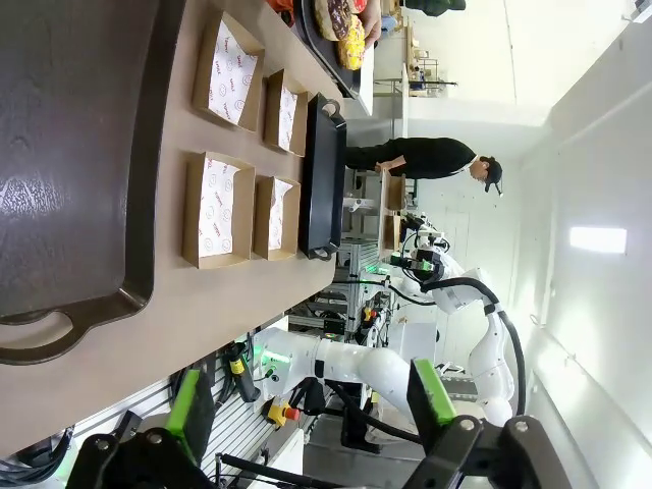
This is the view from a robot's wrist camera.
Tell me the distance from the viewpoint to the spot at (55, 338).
25.7 centimeters
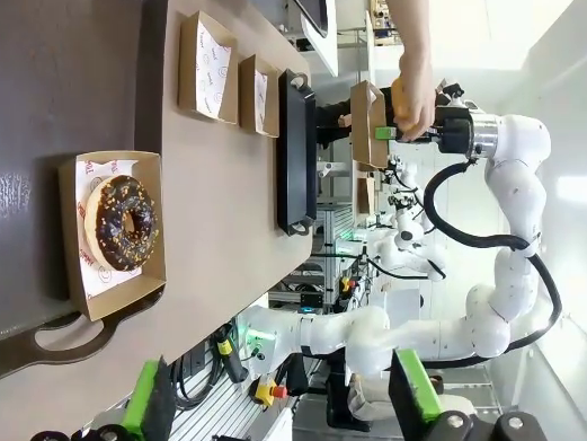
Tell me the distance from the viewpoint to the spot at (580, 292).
257.2 centimeters
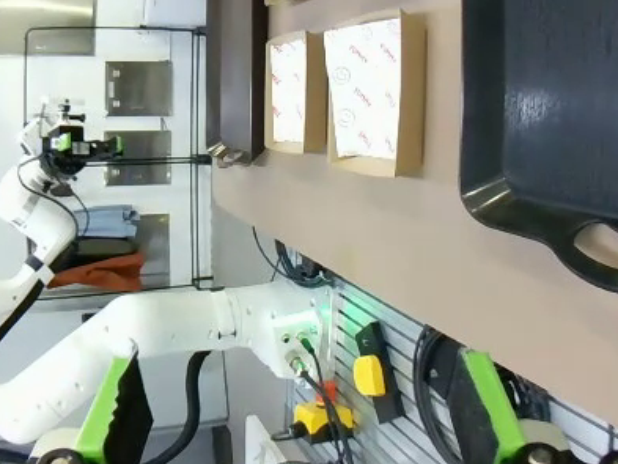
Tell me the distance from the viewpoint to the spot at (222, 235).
405.9 centimeters
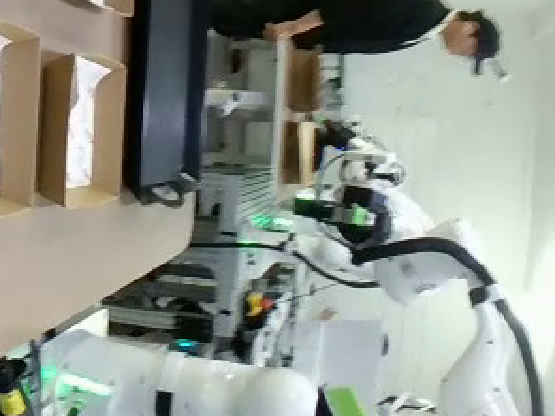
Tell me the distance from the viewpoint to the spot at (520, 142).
486.2 centimeters
